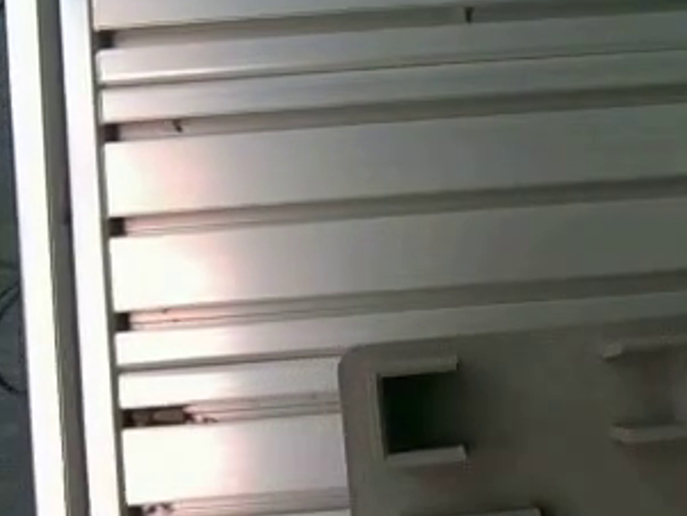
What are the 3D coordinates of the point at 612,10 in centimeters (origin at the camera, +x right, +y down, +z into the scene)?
(11.5, -10.5, 38.2)

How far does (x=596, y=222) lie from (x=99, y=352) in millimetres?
212

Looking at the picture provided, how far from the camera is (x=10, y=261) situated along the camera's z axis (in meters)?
1.256

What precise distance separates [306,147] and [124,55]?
0.281 feet

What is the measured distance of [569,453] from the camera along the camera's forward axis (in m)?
0.353

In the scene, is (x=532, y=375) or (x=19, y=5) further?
(x=19, y=5)

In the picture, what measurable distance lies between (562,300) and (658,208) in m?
0.056

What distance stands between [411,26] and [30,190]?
0.565ft

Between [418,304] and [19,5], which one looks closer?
[418,304]

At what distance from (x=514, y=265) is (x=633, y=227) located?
0.172ft

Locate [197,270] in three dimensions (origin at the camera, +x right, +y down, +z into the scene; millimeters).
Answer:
(-59, 6, 384)

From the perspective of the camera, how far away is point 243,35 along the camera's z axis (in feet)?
1.300

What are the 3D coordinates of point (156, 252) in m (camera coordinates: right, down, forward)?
(-0.076, -0.002, 0.387)

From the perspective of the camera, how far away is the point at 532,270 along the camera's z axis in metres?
0.371

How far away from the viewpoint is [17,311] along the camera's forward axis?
124.6 cm

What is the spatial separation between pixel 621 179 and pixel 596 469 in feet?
0.397

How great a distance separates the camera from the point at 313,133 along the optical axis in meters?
0.387

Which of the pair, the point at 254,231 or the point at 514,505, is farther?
the point at 254,231

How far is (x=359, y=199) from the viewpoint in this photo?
0.382 meters

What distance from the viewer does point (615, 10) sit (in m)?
0.382

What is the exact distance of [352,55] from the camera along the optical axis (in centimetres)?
39.0
